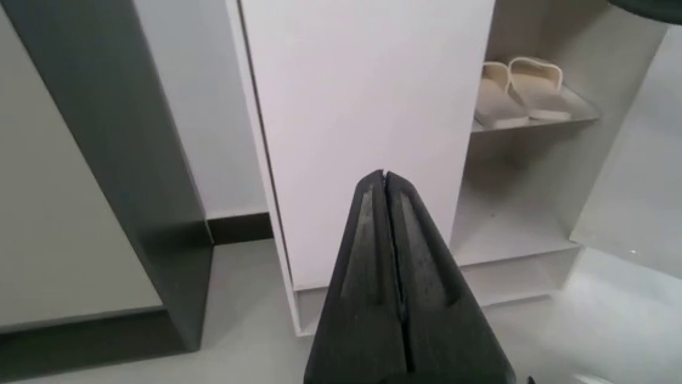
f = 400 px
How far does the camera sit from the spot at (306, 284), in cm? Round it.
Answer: Approx. 61 centimetres
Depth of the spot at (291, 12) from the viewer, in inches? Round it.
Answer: Approx. 15 inches
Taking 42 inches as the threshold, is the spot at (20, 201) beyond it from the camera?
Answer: No
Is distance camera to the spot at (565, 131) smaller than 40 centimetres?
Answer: No
